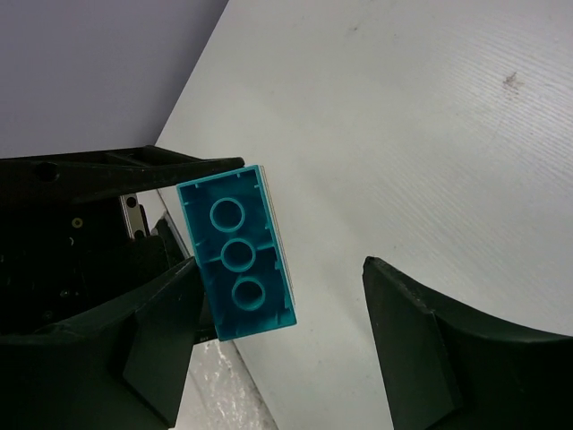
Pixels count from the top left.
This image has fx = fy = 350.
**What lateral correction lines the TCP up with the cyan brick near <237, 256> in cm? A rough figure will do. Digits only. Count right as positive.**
-2

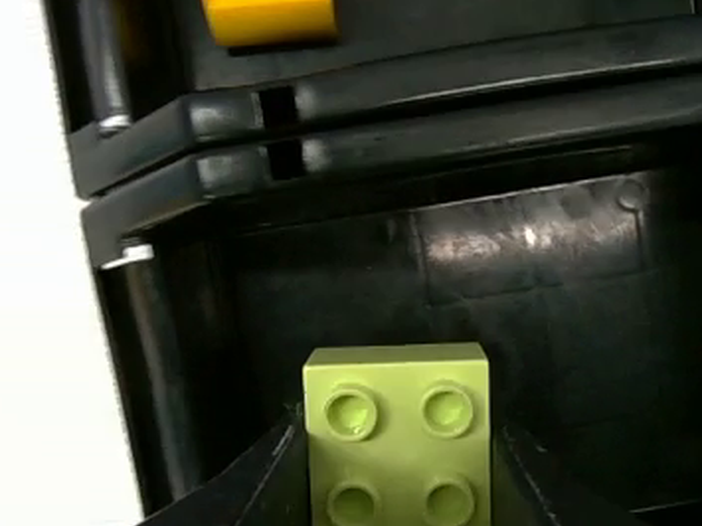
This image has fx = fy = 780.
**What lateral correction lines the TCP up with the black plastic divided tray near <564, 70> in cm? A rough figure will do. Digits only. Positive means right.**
3

